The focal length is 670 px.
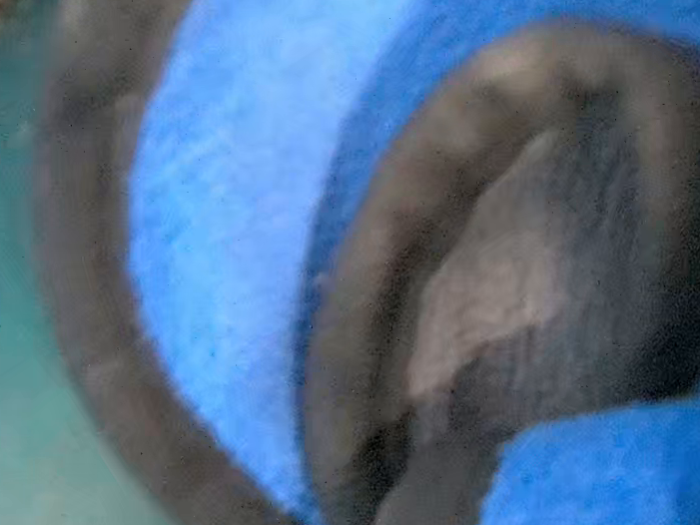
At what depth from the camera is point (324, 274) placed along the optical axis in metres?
0.076

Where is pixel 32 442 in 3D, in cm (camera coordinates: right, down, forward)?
(-3.5, 1.9, 7.6)

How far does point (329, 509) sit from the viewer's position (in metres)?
0.078

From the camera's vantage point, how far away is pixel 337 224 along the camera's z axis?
75mm

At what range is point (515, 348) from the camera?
7.5 cm

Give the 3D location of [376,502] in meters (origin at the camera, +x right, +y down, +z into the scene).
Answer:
(0.003, 0.027, 0.078)

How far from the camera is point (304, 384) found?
0.077 metres

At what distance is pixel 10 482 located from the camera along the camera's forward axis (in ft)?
0.253

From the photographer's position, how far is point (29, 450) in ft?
0.250

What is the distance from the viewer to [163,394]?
76mm

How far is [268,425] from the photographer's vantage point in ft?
0.254
